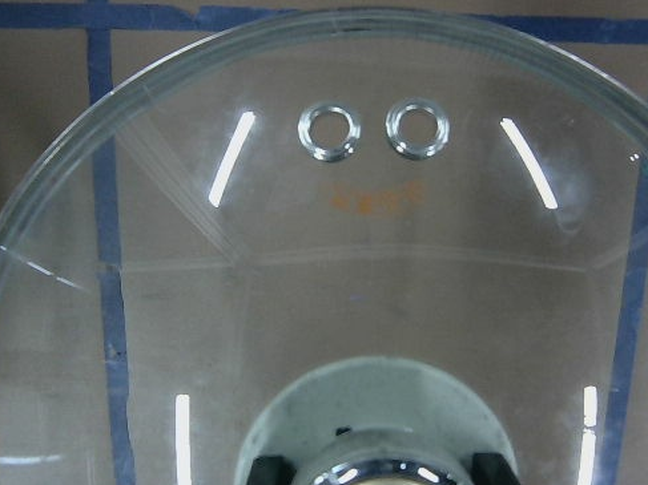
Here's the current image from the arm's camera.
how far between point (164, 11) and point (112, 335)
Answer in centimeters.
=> 14.4 centimeters
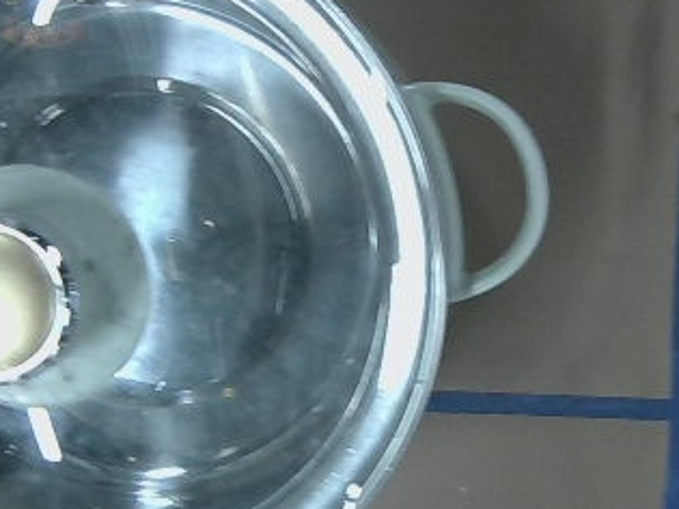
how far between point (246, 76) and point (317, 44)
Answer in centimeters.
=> 7.5 centimeters
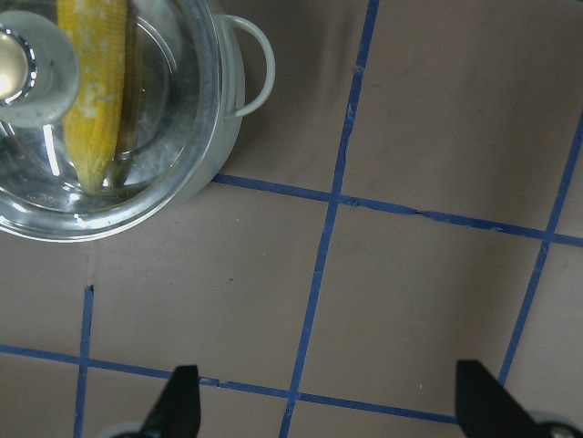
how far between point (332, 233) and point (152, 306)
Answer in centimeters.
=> 21.6 centimeters
